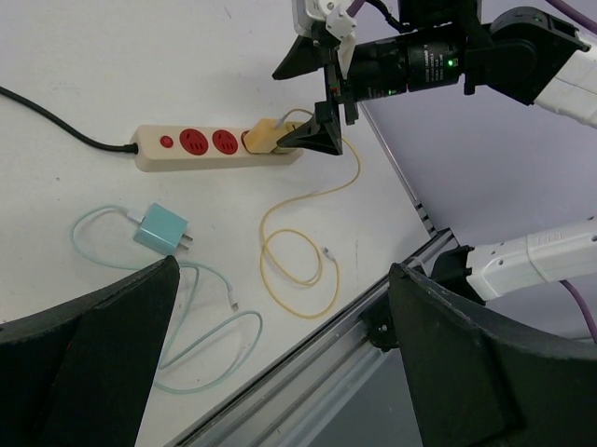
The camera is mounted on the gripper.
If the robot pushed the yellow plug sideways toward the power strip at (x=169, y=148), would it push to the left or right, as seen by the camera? Left
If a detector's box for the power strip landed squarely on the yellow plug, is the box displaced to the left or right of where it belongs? Right
